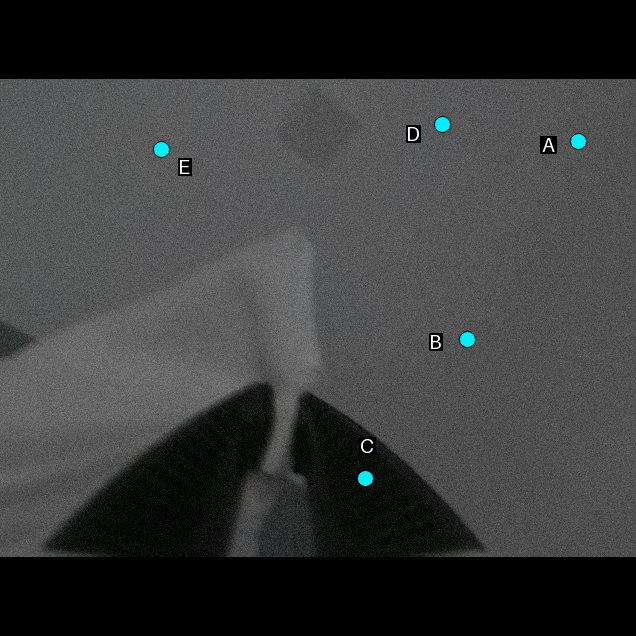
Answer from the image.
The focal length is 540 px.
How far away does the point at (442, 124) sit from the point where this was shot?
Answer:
48.8 centimetres
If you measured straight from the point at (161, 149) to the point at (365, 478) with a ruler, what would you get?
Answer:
47.1 centimetres
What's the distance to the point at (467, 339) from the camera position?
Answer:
58.2 centimetres
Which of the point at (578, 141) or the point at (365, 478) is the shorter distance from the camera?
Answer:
the point at (365, 478)
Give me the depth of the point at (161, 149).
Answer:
50.2 centimetres
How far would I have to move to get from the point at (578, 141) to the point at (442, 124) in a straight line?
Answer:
12.5 centimetres
